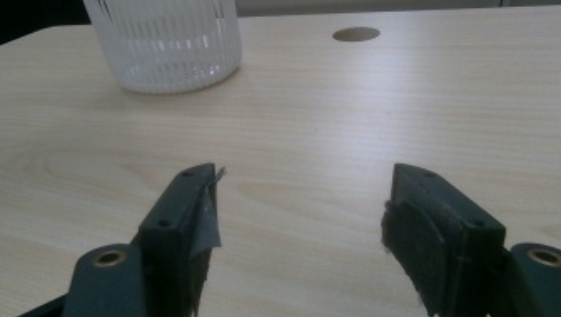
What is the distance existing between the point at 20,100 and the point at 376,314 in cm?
37.3

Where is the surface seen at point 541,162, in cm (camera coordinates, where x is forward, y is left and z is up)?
(19.7, -14.0, -0.2)

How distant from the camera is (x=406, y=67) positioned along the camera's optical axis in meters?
0.306

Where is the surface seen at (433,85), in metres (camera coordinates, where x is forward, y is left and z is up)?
(0.276, -0.115, 0.054)

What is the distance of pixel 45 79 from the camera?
38.3 centimetres

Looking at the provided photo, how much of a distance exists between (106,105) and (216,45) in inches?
4.33

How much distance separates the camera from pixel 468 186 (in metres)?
0.189

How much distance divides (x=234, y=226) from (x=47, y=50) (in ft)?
1.440

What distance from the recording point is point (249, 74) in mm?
332

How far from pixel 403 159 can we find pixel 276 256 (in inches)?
3.82

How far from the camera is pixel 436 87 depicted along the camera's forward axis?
0.274 m

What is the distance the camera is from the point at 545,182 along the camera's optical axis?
18.5 cm

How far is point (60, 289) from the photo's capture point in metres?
0.163

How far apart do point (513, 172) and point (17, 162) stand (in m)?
0.318

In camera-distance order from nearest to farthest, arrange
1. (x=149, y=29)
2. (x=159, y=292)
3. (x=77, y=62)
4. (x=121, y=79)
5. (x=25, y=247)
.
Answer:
1. (x=159, y=292)
2. (x=25, y=247)
3. (x=149, y=29)
4. (x=121, y=79)
5. (x=77, y=62)

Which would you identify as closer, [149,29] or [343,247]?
[343,247]

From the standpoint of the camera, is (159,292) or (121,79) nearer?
(159,292)

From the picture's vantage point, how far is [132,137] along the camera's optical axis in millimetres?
265

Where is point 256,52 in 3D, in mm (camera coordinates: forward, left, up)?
(373, 25, 108)

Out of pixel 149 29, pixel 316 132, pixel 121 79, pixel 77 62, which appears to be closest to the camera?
pixel 316 132

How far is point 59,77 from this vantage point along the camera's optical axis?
38.4 centimetres

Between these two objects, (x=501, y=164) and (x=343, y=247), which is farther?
(x=501, y=164)

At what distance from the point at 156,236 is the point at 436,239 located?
0.184 feet
